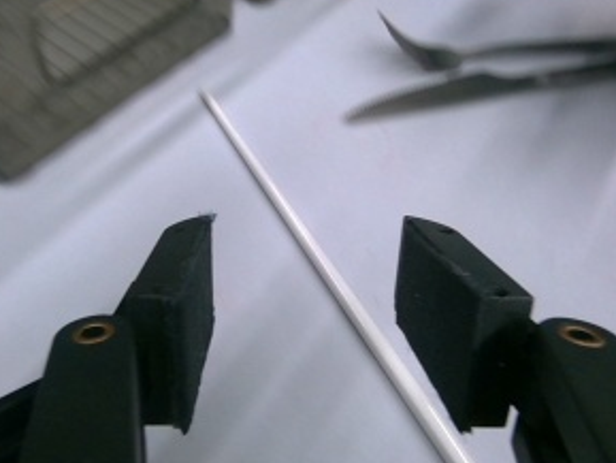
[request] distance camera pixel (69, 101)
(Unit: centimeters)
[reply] 18.0 centimeters
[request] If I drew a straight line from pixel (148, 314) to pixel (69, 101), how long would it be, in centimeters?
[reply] 14.8 centimeters
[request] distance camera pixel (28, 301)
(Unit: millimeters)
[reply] 162 millimeters
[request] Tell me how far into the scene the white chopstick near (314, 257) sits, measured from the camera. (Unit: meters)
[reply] 0.193 meters
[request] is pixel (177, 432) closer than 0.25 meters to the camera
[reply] Yes
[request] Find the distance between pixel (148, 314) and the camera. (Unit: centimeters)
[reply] 7.0 centimeters
